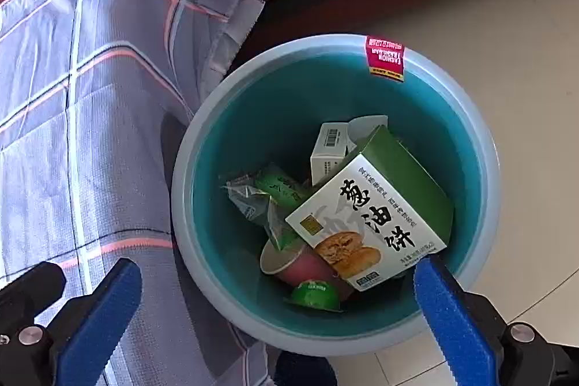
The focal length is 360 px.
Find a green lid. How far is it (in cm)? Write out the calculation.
Position in the image: (315, 295)
Edge pixels: (292, 291), (339, 298)
Size in the image = √((339 − 292)² + (298 − 291)²) = 48 px
Actual size ≈ 4.1 cm
Distance = focal length × actual size ÷ size in the image = 360 × 4.1 ÷ 48 = 30.7 cm
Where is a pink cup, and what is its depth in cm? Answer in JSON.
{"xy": [295, 260], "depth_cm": 31.1}
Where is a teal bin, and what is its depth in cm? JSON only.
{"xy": [474, 116], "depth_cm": 22.1}
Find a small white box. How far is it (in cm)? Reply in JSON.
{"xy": [330, 145], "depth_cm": 33.2}
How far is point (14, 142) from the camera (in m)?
0.25
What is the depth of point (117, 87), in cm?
23.6
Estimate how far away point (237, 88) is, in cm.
27.6
